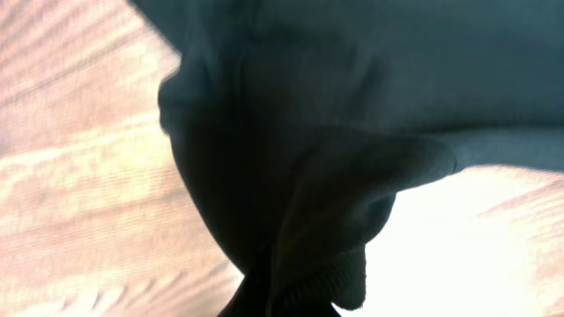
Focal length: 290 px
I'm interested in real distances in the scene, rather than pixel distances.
Q1. distance between the point at (87, 92) and the point at (154, 152)? Roughly is fine. Don't use digits.
A1. Seven centimetres.

Q2. So how far away from us is the point at (258, 21) in this picture? Roughly is fine. Don't use digits.
A2. Twenty-two centimetres.

Q3. What distance is the point at (178, 253) from the camera at? Roughly is fine. Don't use digits.
A3. Twenty-nine centimetres.

Q4. How far off is the point at (115, 40) from whoever took this picture? Roughly is fine. Don't use digits.
A4. Twenty-two centimetres.

Q5. how far is the point at (258, 21) from the point at (541, 45) in real life
Roughly is fine. Don't use digits.
A5. Twenty-three centimetres.

Q6. Range to the point at (87, 92)? Roughly is fine. Don't use digits.
A6. Twenty-three centimetres.

